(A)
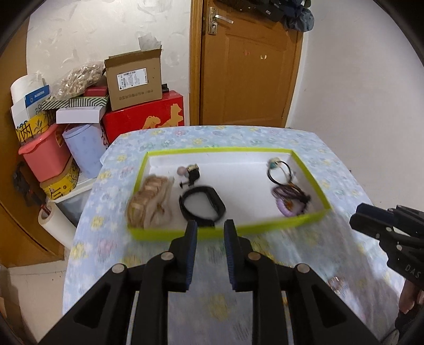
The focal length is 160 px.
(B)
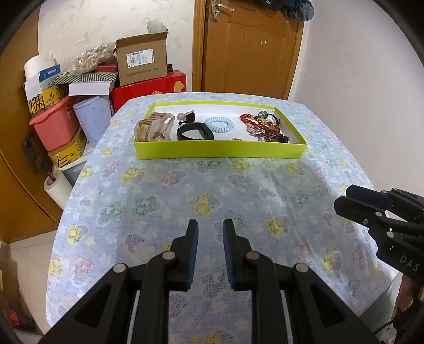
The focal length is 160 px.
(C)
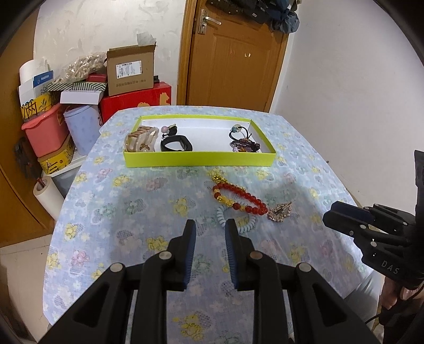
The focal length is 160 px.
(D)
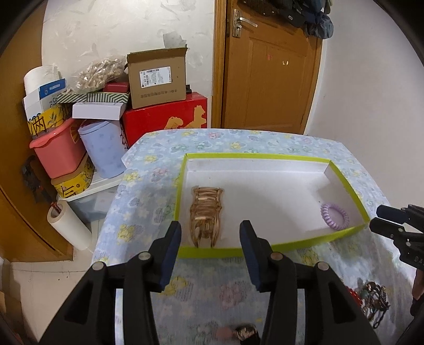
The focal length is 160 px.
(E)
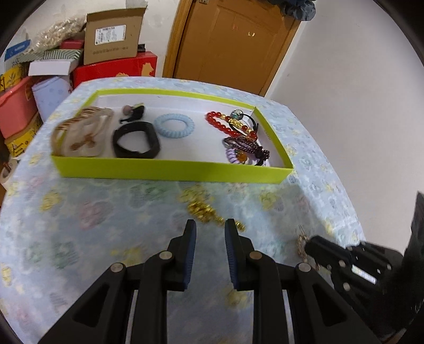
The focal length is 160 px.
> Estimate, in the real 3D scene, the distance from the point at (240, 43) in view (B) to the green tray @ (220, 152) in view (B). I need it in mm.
1007 millimeters
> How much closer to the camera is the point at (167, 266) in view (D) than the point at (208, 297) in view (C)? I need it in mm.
64 millimeters
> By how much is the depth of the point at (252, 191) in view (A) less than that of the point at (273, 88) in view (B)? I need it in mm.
877 millimeters
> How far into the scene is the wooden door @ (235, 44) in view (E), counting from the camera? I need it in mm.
746 millimeters
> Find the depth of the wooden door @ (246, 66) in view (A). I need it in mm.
821 millimeters
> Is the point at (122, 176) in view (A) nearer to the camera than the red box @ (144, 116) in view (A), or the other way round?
the point at (122, 176) in view (A)
